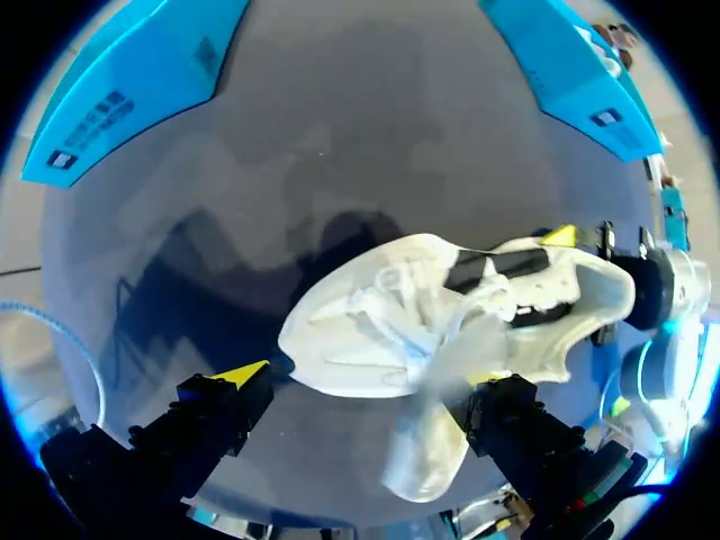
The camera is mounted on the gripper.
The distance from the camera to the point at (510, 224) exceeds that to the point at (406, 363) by 76 mm.
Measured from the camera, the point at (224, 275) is 185 mm away.
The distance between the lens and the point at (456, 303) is 123 mm.
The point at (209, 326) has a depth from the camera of 188 mm.
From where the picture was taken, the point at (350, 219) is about 190 mm away.
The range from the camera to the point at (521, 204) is 200 mm.
